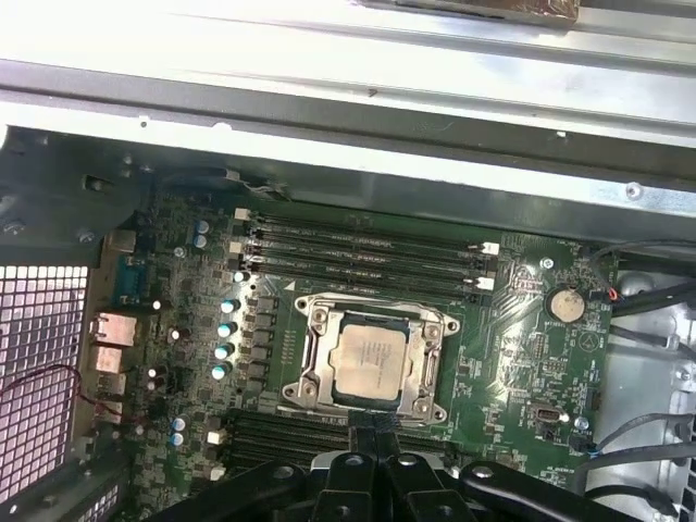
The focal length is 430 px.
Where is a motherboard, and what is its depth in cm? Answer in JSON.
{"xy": [288, 315], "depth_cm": 27.4}
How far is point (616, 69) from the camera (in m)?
0.286
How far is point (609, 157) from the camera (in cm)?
11.7
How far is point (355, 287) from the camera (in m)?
0.271
